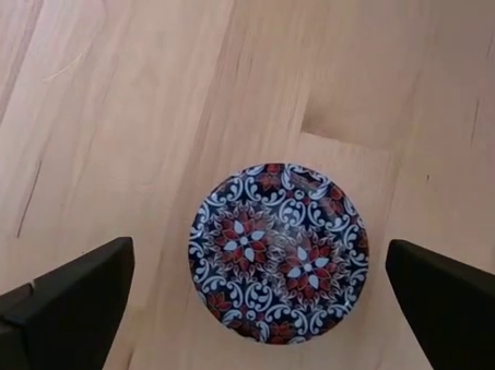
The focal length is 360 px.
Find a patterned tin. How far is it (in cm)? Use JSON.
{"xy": [279, 251], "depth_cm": 11.9}
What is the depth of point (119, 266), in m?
0.095
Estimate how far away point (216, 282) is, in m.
0.119
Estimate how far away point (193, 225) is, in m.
0.123
